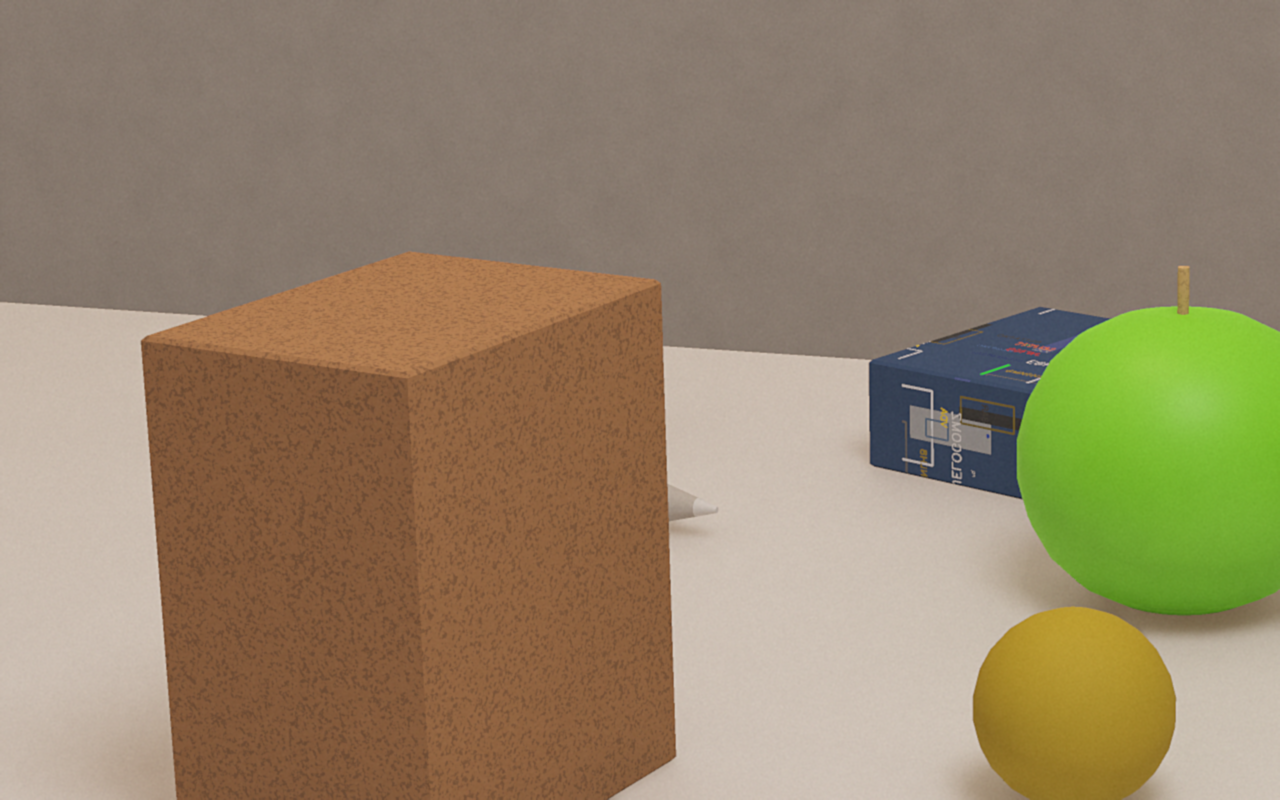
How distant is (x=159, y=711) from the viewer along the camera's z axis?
62.2 centimetres

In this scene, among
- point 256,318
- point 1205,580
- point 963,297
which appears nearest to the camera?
point 256,318

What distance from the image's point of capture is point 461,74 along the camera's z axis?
13.393 ft

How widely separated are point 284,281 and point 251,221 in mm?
96

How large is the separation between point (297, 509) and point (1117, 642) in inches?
5.83

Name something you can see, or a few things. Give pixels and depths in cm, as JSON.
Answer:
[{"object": "ball", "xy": [1074, 706], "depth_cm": 53.7}]

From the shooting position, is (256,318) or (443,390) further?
(256,318)

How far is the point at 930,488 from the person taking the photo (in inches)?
29.73

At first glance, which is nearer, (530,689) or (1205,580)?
(530,689)

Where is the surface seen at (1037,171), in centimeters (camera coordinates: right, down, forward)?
(49.5, -28.4, 377.8)

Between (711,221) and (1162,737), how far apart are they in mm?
3450

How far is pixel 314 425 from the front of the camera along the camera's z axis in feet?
1.687

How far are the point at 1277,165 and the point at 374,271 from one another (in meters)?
3.190

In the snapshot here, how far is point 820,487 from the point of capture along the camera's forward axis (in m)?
0.759

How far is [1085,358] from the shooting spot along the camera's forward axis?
25.33 inches

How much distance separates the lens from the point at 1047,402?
64.6 cm

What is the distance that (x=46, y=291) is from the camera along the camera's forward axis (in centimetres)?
446.2

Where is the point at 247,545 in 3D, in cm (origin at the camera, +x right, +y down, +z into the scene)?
(-6.8, 2.5, 53.0)
